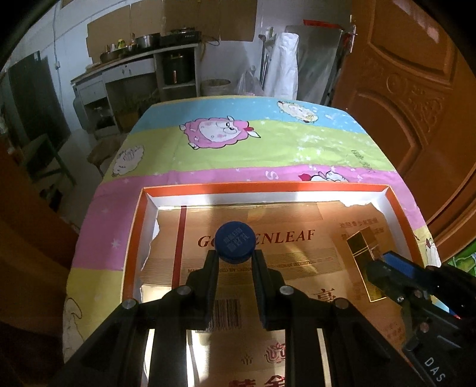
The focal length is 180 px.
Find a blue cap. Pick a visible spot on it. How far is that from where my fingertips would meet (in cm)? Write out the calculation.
Where the fingertips would meet: pixel (235, 255), depth ≈ 13.1 cm
Blue cap: pixel (235, 239), depth ≈ 12.2 cm
Forward = object depth - fingertip depth = 12.2 - 13.1 = -0.9 cm
Right of the fingertips ≈ 0.0 cm
Down from the fingertips ≈ -1.3 cm
Straight-line distance = √(forward² + right² + down²) = √((-0.9)² + 0.0² + (-1.3)²) = 1.6 cm
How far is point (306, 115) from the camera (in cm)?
34.3
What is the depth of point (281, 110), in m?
0.340
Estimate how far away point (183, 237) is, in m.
0.167
